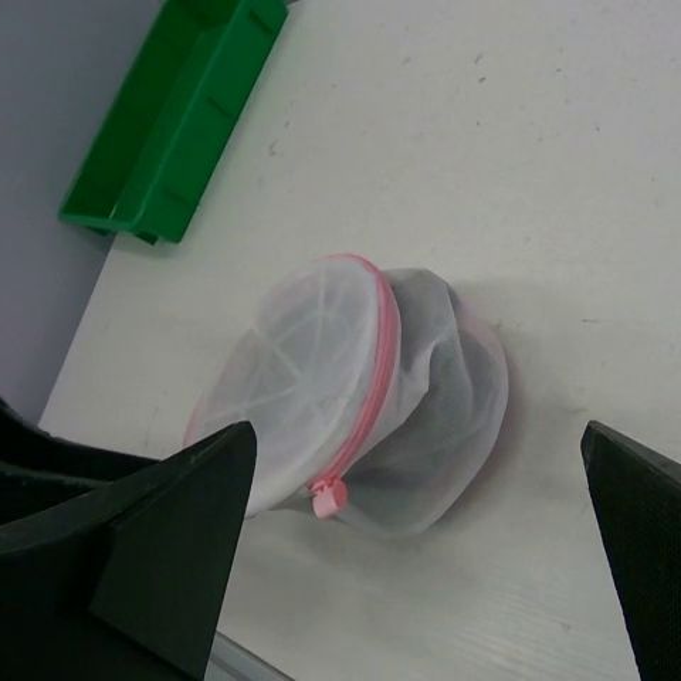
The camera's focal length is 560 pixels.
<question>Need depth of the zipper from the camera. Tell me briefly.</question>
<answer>I'd say 10.0 in.</answer>
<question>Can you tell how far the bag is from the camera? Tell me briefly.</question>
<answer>10.5 in from the camera.</answer>
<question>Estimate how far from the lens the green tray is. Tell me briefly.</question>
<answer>Its depth is about 25.7 in.</answer>
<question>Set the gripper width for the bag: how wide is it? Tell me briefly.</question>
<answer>The bag: about 6.6 in.</answer>
